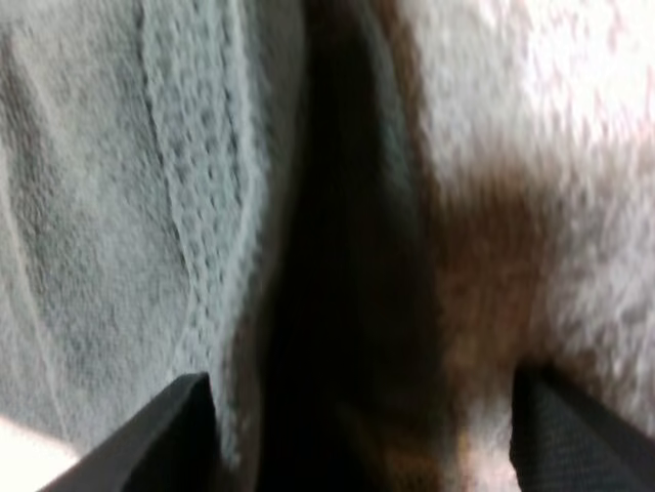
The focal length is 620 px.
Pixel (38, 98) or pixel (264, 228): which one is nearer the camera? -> pixel (264, 228)
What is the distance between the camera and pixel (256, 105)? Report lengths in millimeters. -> 118 mm
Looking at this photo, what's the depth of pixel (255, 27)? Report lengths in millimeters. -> 116 mm
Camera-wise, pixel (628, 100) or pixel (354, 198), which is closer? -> pixel (628, 100)
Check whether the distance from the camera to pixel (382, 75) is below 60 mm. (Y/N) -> N
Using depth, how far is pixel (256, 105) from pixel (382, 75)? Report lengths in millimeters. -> 24 mm
